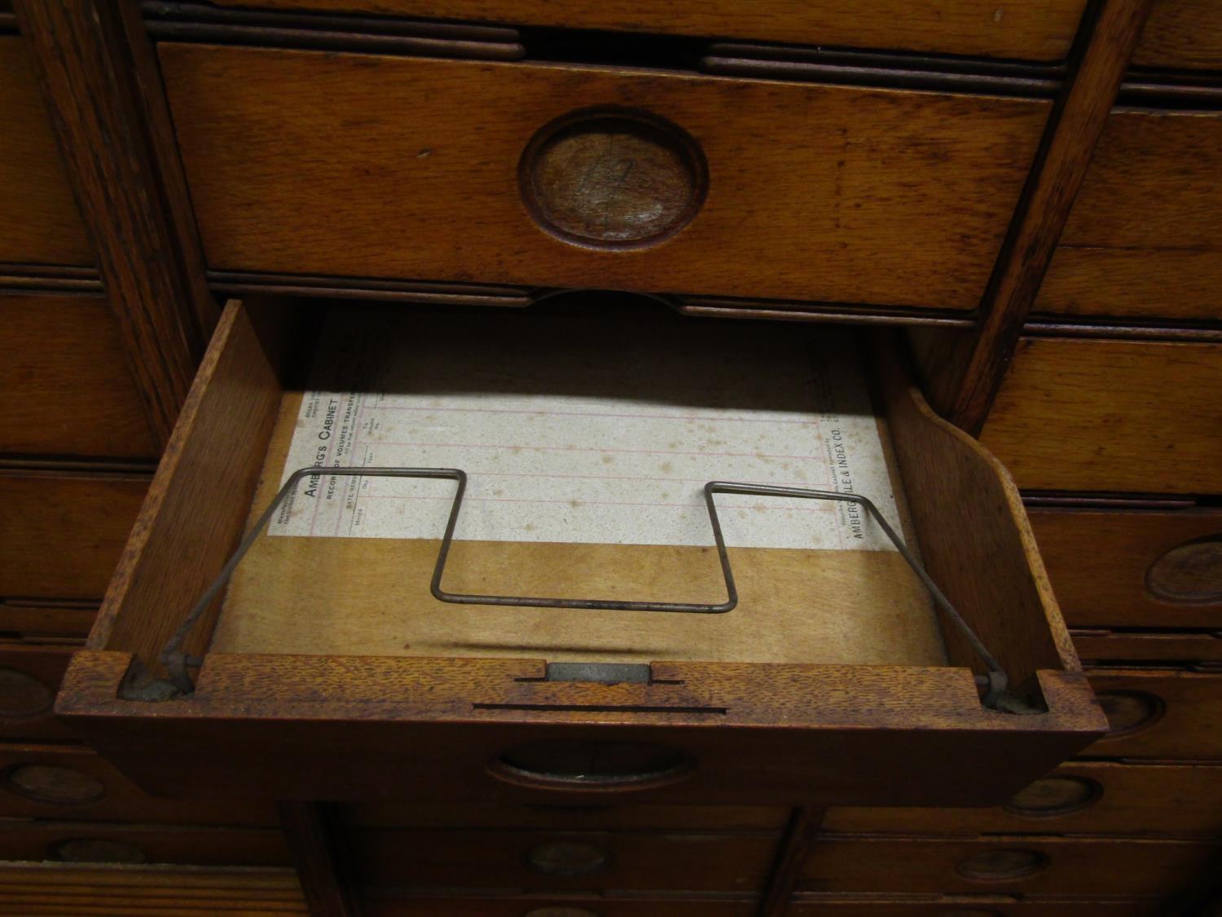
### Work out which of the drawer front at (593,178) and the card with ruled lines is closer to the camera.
drawer front

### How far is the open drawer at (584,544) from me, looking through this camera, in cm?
43.5

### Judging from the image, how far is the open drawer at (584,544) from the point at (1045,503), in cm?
18.1

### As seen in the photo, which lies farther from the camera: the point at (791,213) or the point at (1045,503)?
point at (1045,503)

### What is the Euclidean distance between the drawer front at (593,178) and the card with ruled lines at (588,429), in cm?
11.2

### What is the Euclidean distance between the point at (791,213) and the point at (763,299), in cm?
3.3

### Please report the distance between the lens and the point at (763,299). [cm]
41.3

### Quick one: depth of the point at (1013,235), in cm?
39.6

